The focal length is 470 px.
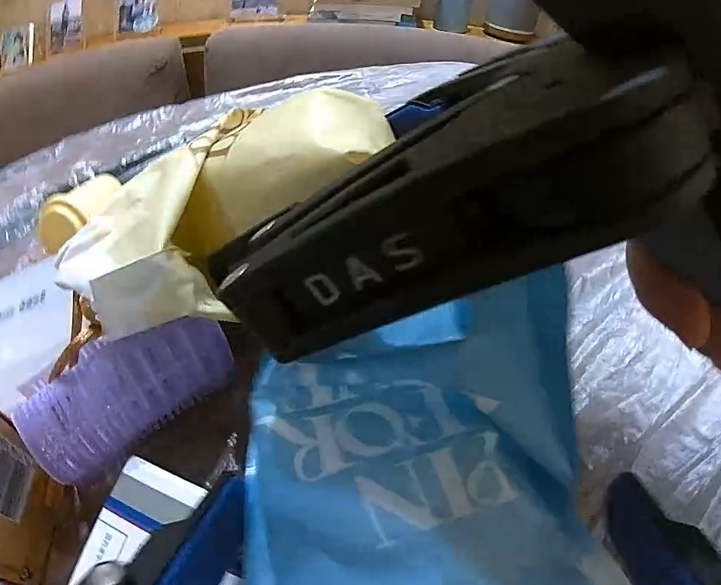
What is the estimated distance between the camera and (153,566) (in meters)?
0.073

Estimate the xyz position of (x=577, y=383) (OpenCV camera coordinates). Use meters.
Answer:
(0.088, 0.035, 0.174)

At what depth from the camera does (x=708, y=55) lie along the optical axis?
0.164ft

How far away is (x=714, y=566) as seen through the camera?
0.056 metres

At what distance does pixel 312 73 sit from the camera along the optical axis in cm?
92.5

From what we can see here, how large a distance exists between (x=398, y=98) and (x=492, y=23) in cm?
90.0

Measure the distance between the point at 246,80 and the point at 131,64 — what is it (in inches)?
11.50

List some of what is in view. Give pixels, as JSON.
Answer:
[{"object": "blue plastic bag", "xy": [415, 531]}]

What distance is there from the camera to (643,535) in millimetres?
75

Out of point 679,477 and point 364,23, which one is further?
point 364,23

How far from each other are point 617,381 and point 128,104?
3.695 feet

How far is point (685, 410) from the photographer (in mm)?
165

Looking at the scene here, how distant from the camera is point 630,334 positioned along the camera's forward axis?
19.3 centimetres

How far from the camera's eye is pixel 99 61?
0.902 metres

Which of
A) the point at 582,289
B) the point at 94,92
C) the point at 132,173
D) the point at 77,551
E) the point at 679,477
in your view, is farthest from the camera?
the point at 94,92

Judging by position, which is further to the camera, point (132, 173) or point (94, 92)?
point (94, 92)

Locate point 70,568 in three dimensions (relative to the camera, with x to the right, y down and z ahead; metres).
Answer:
(-0.105, 0.088, 0.118)

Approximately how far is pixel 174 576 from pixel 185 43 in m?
1.206
